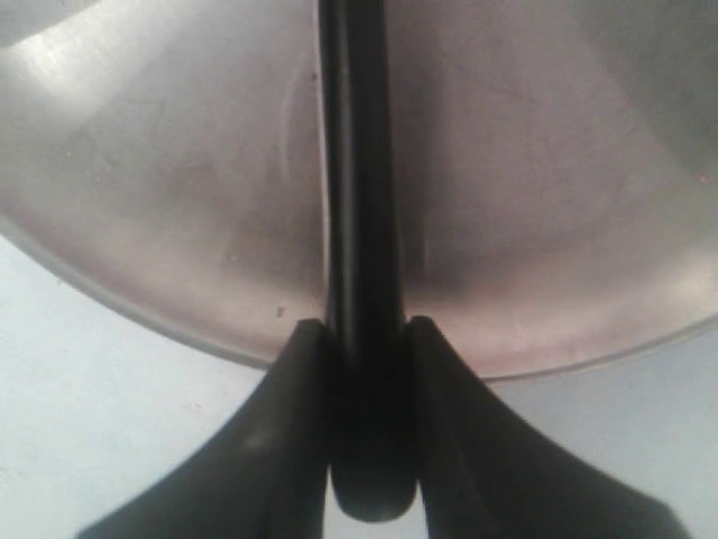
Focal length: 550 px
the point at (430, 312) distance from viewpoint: 14 cm
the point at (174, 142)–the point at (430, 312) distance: 7 cm
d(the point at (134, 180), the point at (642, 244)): 12 cm
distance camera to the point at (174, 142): 13 cm
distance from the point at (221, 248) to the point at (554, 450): 9 cm
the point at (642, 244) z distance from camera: 13 cm
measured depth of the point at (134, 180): 13 cm
